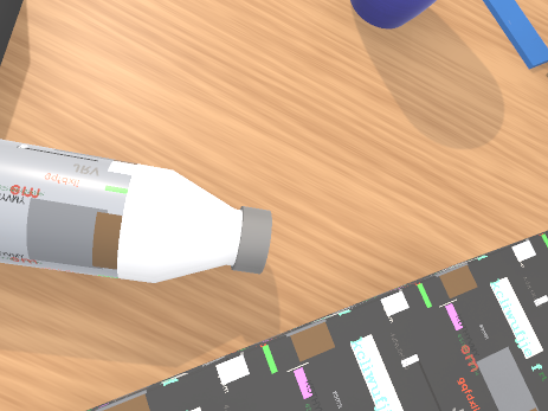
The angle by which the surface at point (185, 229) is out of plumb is 62°.
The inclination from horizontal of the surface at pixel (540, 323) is 0°.
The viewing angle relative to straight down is 24°.
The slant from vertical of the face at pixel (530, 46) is 90°.
